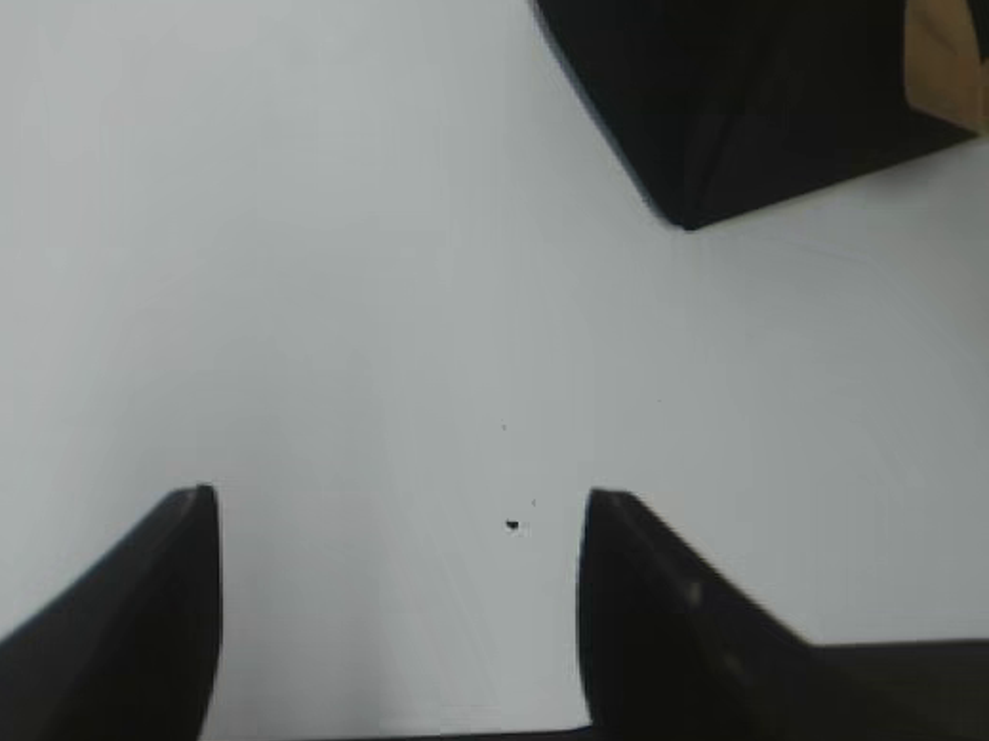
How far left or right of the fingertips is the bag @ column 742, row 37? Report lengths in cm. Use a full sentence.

The left/right gap between the gripper fingers and the bag @ column 742, row 37 measures 10.5 centimeters right.

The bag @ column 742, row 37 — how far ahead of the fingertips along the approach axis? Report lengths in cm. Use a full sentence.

Projected onto the approach axis, the distance from the fingertips to the bag @ column 742, row 37 comes to 19.7 centimeters.

